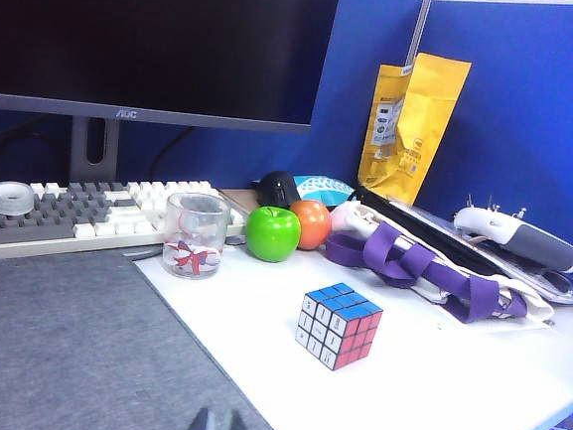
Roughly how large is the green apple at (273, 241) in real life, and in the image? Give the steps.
Real span: about 7.9 cm
Endpoints: (273, 207), (273, 261)
Span in pixels = 261 - 207 = 54 px
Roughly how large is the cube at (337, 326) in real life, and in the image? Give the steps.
Real span: about 8.2 cm
Endpoints: (302, 303), (369, 348)
Span in pixels = sqrt((369 - 302)^2 + (348 - 303)^2) = 81 px
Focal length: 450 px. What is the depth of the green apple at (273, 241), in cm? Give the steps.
Depth = focal length * real span / span in pixels = 450 * 7.9 / 54 = 65.8 cm
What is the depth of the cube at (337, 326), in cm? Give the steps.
Depth = focal length * real span / span in pixels = 450 * 8.2 / 81 = 45.6 cm
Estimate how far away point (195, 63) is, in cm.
57.1
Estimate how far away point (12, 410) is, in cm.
29.9
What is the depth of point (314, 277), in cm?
62.6
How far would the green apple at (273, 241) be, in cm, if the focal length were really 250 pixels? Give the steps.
Depth = focal length * real span / span in pixels = 250 * 7.9 / 54 = 36.6 cm
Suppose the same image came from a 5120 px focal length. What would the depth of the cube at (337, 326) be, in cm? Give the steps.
Depth = focal length * real span / span in pixels = 5120 * 8.2 / 81 = 518.3 cm
